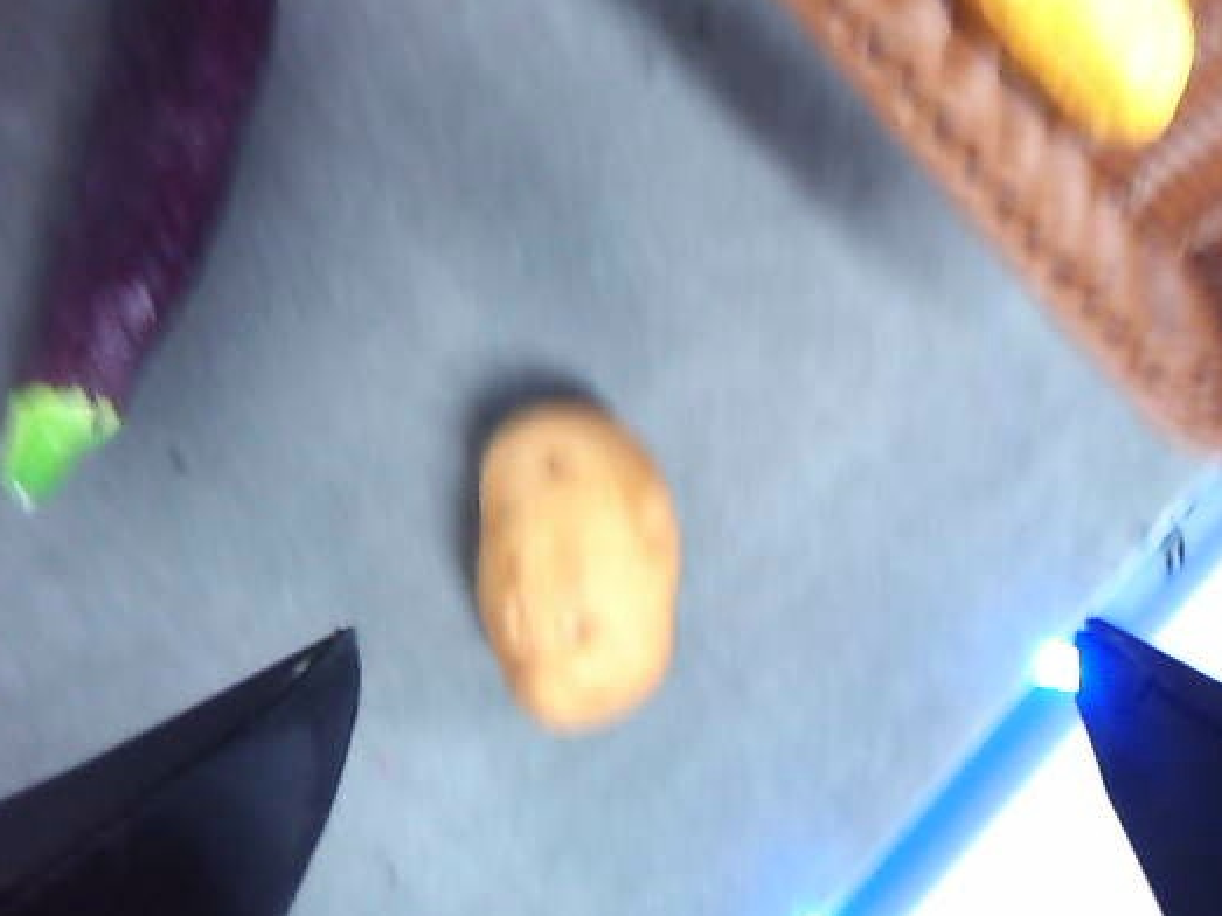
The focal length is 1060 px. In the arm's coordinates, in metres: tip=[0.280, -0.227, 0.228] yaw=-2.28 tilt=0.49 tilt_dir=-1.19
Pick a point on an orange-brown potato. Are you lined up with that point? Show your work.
Orange-brown potato: pixel (575, 559)
Spot straight below the gripper: (578, 588)
Offset right in the image: about -0.002 m
Offset up in the image: about 0.008 m
Image right, in the arm's axes = (cos(yaw), sin(yaw)) = (cos(-2.28), sin(-2.28)) = (-0.651, -0.759)
Image up, in the arm's axes = (-sin(yaw), cos(yaw)) = (0.759, -0.651)
Move = offset right * image right + offset up * image up = -0.002 * (-0.651, -0.759) + 0.008 * (0.759, -0.651) = (0.007, -0.004) m
Goal = tip + move = (0.280, -0.227) + (0.007, -0.004) = (0.287, -0.231) m
Distance to move = sqrt(0.007^2 + (-0.004)^2) = 0.008 m
Lined up (within 0.02 m)? 0.008 < 0.02, so yes
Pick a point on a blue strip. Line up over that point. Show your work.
Blue strip: pixel (982, 816)
Spot straight below the gripper: (578, 588)
Offset right in the image: about 0.152 m
Offset up in the image: about -0.088 m
Image right, in the arm's axes = (cos(yaw), sin(yaw)) = (cos(-2.28), sin(-2.28)) = (-0.651, -0.759)
Image up, in the arm's axes = (-sin(yaw), cos(yaw)) = (0.759, -0.651)
Move = offset right * image right + offset up * image up = 0.152 * (-0.651, -0.759) + (-0.088) * (0.759, -0.651) = (-0.166, -0.058) m
Goal = tip + move = (0.280, -0.227) + (-0.166, -0.058) = (0.114, -0.285) m
Distance to move = sqrt((-0.166)^2 + (-0.058)^2) = 0.176 m
Lined up already (within 0.02 m)? 0.176 >= 0.02, so no
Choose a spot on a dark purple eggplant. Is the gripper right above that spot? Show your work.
Dark purple eggplant: pixel (139, 167)
Spot straight below the gripper: (578, 588)
Offset right in the image: about -0.116 m
Offset up in the image: about 0.114 m
Image right, in the arm's axes = (cos(yaw), sin(yaw)) = (cos(-2.28), sin(-2.28)) = (-0.651, -0.759)
Image up, in the arm's axes = (-sin(yaw), cos(yaw)) = (0.759, -0.651)
Move = offset right * image right + offset up * image up = -0.116 * (-0.651, -0.759) + 0.114 * (0.759, -0.651) = (0.162, 0.014) m
Goal = tip + move = (0.280, -0.227) + (0.162, 0.014) = (0.442, -0.213) m
Distance to move = sqrt(0.162^2 + 0.014^2) = 0.163 m
Lined up (within 0.02 m)? 0.163 >= 0.02, so no
